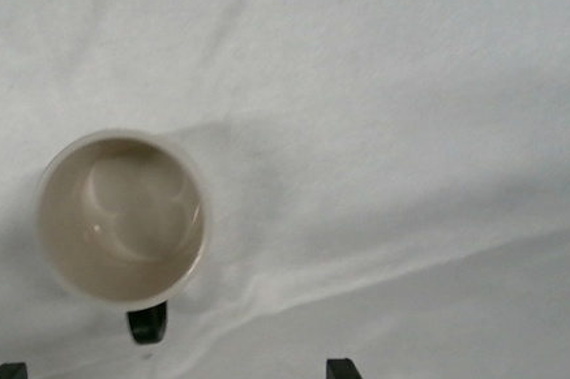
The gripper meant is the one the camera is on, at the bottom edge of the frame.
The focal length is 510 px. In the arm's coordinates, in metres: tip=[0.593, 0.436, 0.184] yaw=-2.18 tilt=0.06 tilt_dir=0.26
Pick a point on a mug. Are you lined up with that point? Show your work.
Mug: pixel (121, 214)
Spot straight below the gripper: (207, 248)
Gap right in the image ≈ -0.057 m
Gap up in the image ≈ 0.027 m
Image right, in the arm's axes = (cos(yaw), sin(yaw)) = (cos(-2.18), sin(-2.18)) = (-0.572, -0.820)
Image up, in the arm's axes = (-sin(yaw), cos(yaw)) = (0.820, -0.572)
Move = gap right × image right + gap up × image up = -0.057 × (-0.572, -0.820) + 0.027 × (0.820, -0.572) = (0.055, 0.031) m
Goal = tip + move = (0.593, 0.436) + (0.055, 0.031) = (0.648, 0.467) m
Distance to move = √(0.055² + 0.031²) = 0.063 m
Lined up (within 0.02 m)? 0.063 ≥ 0.02, so no
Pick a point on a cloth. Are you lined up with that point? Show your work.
Cloth: pixel (382, 55)
Spot straight below the gripper: (207, 248)
Gap right in the image ≈ 0.120 m
Gap up in the image ≈ 0.132 m
Image right, in the arm's axes = (cos(yaw), sin(yaw)) = (cos(-2.18), sin(-2.18)) = (-0.572, -0.820)
Image up, in the arm's axes = (-sin(yaw), cos(yaw)) = (0.820, -0.572)
Move = gap right × image right + gap up × image up = 0.120 × (-0.572, -0.820) + 0.132 × (0.820, -0.572) = (0.040, -0.174) m
Goal = tip + move = (0.593, 0.436) + (0.040, -0.174) = (0.633, 0.262) m
Distance to move = √(0.040² + (-0.174)²) = 0.179 m
Lined up (within 0.02 m)? 0.179 ≥ 0.02, so no
